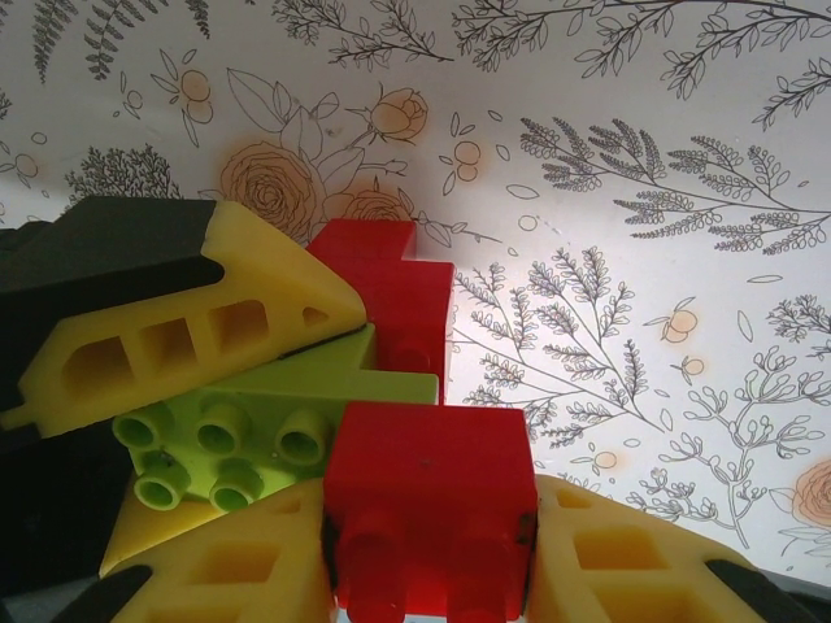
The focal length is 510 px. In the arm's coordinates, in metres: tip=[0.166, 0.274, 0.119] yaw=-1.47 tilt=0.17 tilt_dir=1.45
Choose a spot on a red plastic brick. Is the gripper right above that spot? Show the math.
Red plastic brick: pixel (431, 492)
Spot straight below the gripper: (425, 504)
Error right in the picture ≈ 0.003 m
Error up in the picture ≈ 0.016 m
Picture right, in the arm's axes = (cos(yaw), sin(yaw)) = (cos(-1.47), sin(-1.47)) = (0.101, -0.995)
Picture up, in the arm's axes = (-sin(yaw), cos(yaw)) = (0.995, 0.101)
Move = error right * picture right + error up * picture up = 0.003 * (0.101, -0.995) + 0.016 * (0.995, 0.101) = (0.016, -0.001) m
Goal = tip + move = (0.166, 0.274) + (0.016, -0.001) = (0.182, 0.273) m
Distance to move = sqrt(0.016^2 + (-0.001)^2) = 0.016 m
Lined up (within 0.02 m)? 0.016 < 0.02, so yes
